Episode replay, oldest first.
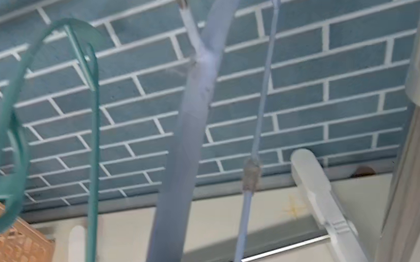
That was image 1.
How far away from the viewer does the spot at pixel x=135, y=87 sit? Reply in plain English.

Around 44.0 cm.

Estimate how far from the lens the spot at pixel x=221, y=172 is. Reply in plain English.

60.6 cm, roughly.

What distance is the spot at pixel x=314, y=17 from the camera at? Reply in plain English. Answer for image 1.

Approximately 39.5 cm.

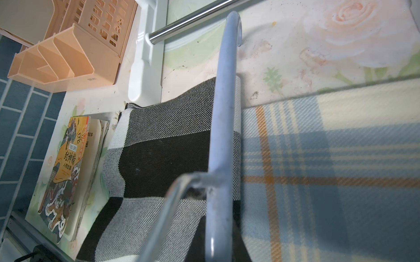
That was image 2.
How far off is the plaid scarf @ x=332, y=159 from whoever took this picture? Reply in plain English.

The depth is 13.7 cm.

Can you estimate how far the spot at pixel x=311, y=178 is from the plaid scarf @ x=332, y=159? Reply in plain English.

They're about 2.5 cm apart.

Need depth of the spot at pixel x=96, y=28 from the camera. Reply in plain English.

The spot at pixel x=96, y=28 sits about 31.9 cm away.

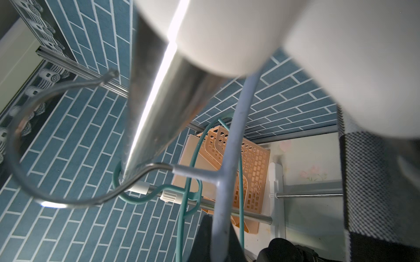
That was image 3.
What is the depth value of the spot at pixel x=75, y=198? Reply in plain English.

Approximately 56.1 cm.

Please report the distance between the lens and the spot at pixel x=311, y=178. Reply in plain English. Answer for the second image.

Roughly 14.0 cm.

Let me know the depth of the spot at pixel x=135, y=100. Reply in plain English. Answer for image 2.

Depth: 25.3 cm.

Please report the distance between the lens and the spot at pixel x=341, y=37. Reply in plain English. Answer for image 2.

Around 18.1 cm.

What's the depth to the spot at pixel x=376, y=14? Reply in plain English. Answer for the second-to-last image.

About 17.2 cm.

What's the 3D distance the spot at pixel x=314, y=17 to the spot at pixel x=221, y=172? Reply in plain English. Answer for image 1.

Roughly 29.0 cm in a straight line.

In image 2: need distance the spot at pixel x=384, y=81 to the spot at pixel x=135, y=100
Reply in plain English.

~32.0 cm

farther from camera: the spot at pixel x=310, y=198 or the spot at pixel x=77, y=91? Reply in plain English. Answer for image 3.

The spot at pixel x=77, y=91, by depth.

